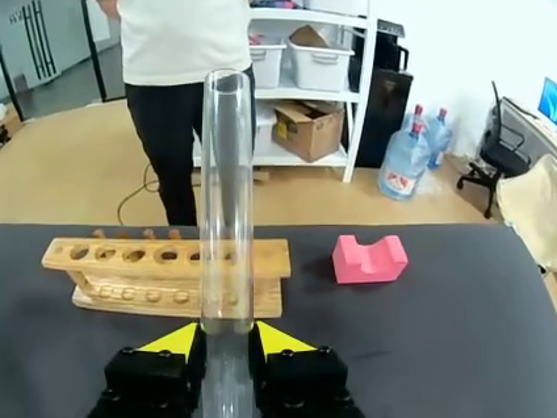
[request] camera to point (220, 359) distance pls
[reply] 94 millimetres
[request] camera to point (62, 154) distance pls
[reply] 1893 millimetres
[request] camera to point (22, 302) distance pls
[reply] 230 millimetres
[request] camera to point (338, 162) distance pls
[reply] 1658 millimetres
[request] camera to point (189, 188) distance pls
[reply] 969 millimetres
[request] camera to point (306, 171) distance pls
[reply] 1784 millimetres
